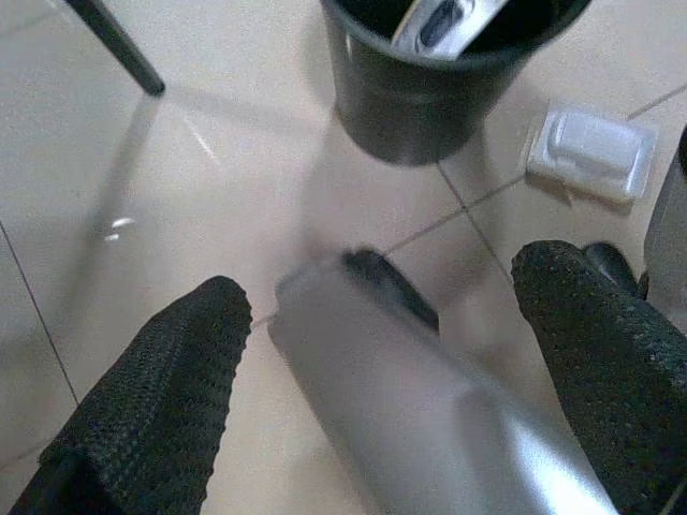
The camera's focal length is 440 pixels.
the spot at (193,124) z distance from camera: 62.9 cm
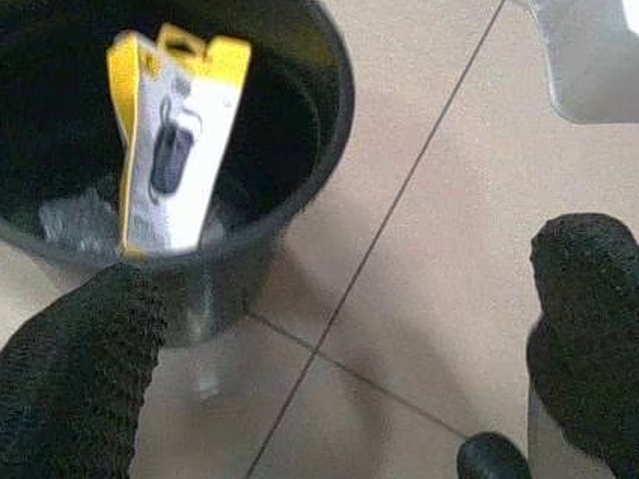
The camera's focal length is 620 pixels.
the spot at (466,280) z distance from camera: 65.7 cm
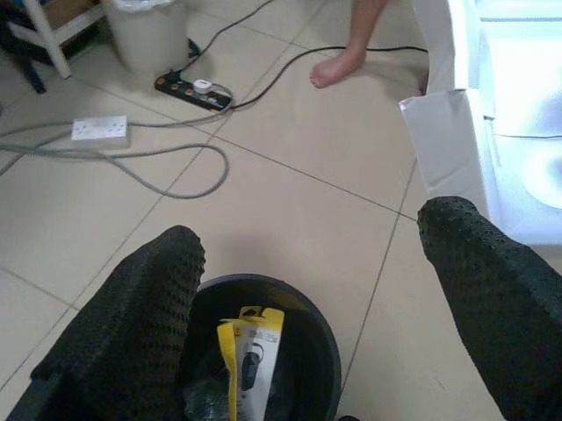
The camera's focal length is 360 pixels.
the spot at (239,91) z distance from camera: 113.2 cm
